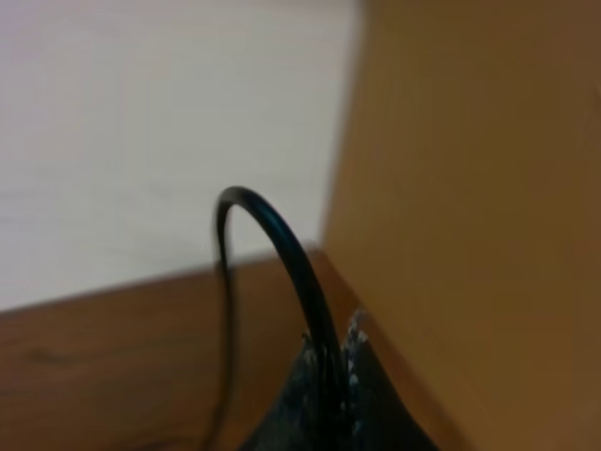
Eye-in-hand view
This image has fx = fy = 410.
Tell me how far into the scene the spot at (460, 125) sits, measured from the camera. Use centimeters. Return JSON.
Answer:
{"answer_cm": 40}
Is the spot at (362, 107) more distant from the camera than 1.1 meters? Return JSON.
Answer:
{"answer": false}
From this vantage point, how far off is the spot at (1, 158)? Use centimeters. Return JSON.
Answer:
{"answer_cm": 39}
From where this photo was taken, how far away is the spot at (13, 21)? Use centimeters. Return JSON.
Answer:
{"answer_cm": 33}
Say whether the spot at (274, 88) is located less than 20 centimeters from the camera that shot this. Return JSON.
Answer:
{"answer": false}
